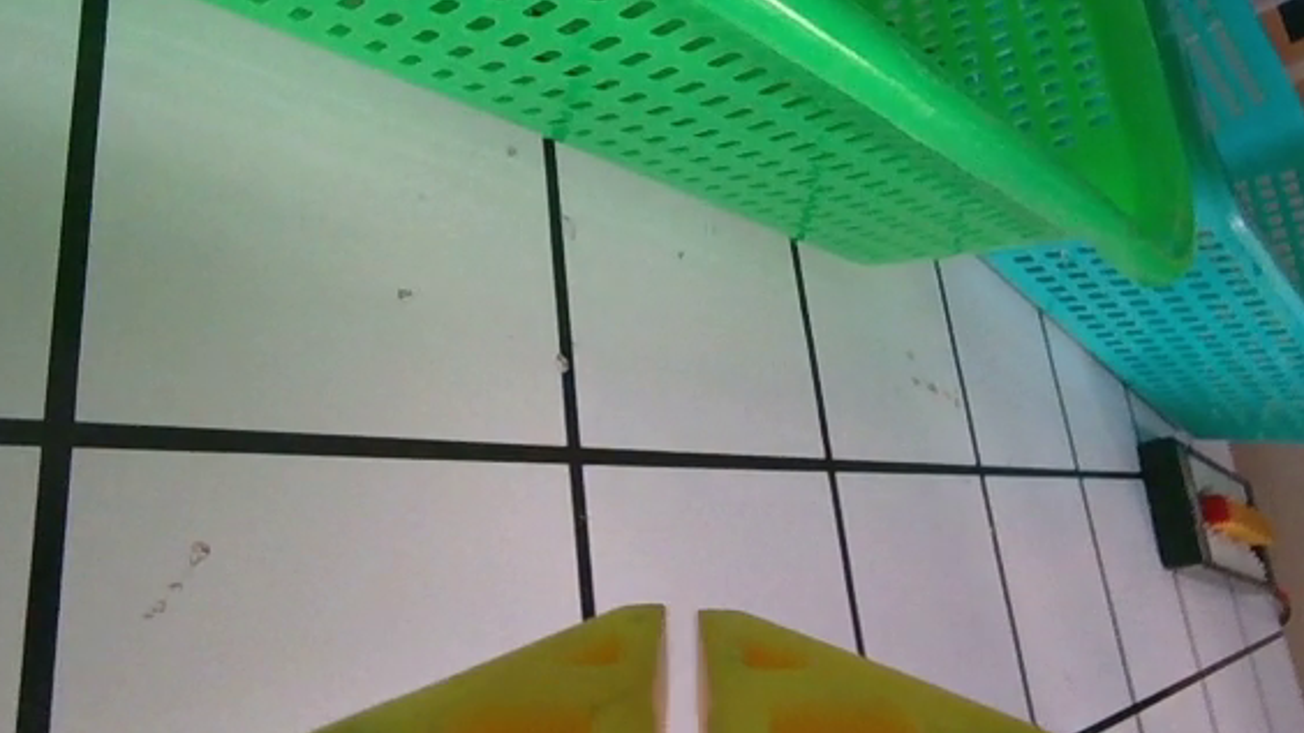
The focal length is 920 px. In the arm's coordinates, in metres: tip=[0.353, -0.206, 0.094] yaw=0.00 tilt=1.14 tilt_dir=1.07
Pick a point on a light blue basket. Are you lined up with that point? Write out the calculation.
Light blue basket: pixel (1258, 348)
Spot straight below the gripper: (294, 694)
Error right in the picture ~ 0.376 m
Error up in the picture ~ 0.160 m
Picture right, in the arm's axes = (cos(yaw), sin(yaw)) = (cos(0.00), sin(0.00)) = (1.000, 0.000)
Picture up, in the arm's axes = (-sin(yaw), cos(yaw)) = (0.000, 1.000)
Move = error right * picture right + error up * picture up = 0.376 * (1.000, 0.000) + 0.160 * (0.000, 1.000) = (0.376, 0.160) m
New position = tip + move = (0.353, -0.206) + (0.376, 0.160) = (0.729, -0.046) m
Distance to move = sqrt(0.376**2 + 0.160**2) = 0.409 m
Lined up (within 0.02 m)? 0.409 >= 0.02, so no
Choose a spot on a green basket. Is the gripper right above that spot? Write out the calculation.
Green basket: pixel (833, 1)
Spot straight below the gripper: (294, 694)
Error right in the picture ~ 0.014 m
Error up in the picture ~ 0.088 m
Picture right, in the arm's axes = (cos(yaw), sin(yaw)) = (cos(0.00), sin(0.00)) = (1.000, 0.000)
Picture up, in the arm's axes = (-sin(yaw), cos(yaw)) = (0.000, 1.000)
Move = error right * picture right + error up * picture up = 0.014 * (1.000, 0.000) + 0.088 * (0.000, 1.000) = (0.014, 0.088) m
New position = tip + move = (0.353, -0.206) + (0.014, 0.088) = (0.367, -0.118) m
Distance to move = sqrt(0.014**2 + 0.088**2) = 0.089 m
Lined up (within 0.02 m)? 0.089 >= 0.02, so no
